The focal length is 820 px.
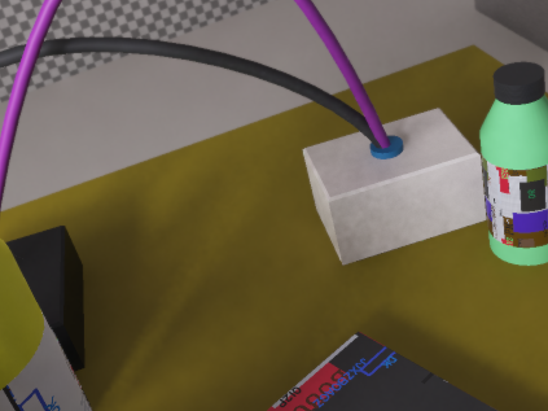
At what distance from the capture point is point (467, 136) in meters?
0.68

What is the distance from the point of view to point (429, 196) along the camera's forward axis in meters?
0.56

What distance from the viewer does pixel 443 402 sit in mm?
442

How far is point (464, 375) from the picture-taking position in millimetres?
476

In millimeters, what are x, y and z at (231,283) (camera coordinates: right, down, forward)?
(-31, 56, 593)

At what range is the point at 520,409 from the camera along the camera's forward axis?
17.63 inches

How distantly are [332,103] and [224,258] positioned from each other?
148mm

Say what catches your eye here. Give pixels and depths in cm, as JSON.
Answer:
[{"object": "bottle", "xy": [525, 169], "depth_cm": 49.6}]

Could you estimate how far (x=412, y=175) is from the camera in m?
0.55

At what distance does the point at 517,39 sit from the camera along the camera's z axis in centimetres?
263.2

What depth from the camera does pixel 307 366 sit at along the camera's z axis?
1.674ft

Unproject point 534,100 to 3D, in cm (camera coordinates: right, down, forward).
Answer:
(15.4, -6.2, 48.2)
